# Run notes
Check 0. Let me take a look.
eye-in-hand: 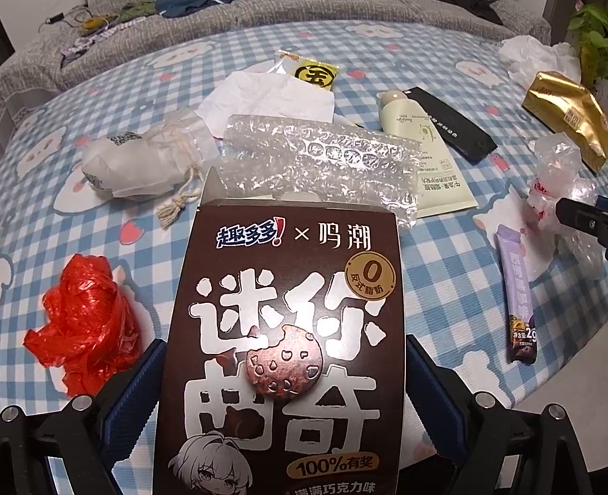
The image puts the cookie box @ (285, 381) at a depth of 3.5in.
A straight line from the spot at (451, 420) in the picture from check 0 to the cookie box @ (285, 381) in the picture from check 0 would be 2.2in long.
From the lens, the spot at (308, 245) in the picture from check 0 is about 4.6in away.
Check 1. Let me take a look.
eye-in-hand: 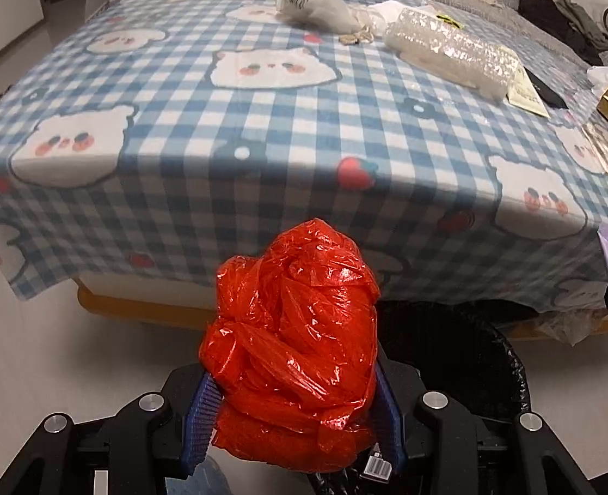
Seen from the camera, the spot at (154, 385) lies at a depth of 20.0in.
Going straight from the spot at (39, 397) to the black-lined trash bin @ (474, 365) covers 29.8in.
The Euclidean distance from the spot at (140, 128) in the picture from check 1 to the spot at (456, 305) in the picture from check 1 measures 14.5in.
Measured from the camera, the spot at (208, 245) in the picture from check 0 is 4.5in away.
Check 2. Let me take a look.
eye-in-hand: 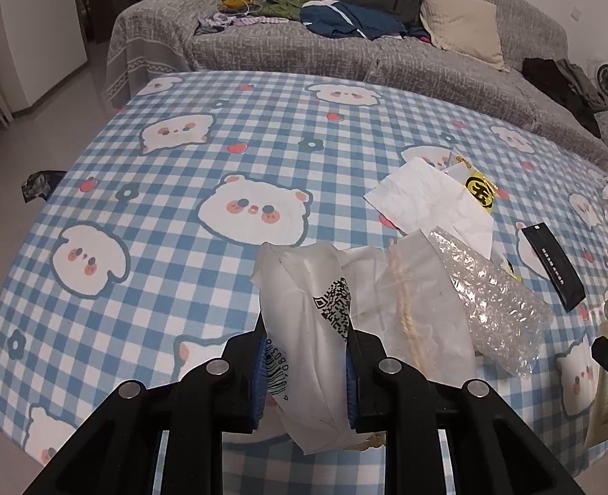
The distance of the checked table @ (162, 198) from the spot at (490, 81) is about 43.2in.
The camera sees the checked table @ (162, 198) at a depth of 10.4in.
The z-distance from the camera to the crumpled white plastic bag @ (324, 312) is 3.9in.
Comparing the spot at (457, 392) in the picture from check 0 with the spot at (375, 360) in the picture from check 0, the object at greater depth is the spot at (375, 360) in the picture from check 0.
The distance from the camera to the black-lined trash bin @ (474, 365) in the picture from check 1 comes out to 14.8in.
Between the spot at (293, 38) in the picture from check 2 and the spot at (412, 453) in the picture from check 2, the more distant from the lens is the spot at (293, 38) in the picture from check 2.
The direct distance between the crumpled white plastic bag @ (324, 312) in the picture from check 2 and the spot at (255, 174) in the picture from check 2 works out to 8.7in.
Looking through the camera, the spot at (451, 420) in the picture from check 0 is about 2.6in away.
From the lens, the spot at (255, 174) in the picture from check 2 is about 11.4in away.
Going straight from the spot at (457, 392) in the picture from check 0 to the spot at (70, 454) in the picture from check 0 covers 4.2in.
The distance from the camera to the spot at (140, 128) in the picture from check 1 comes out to 7.4in.
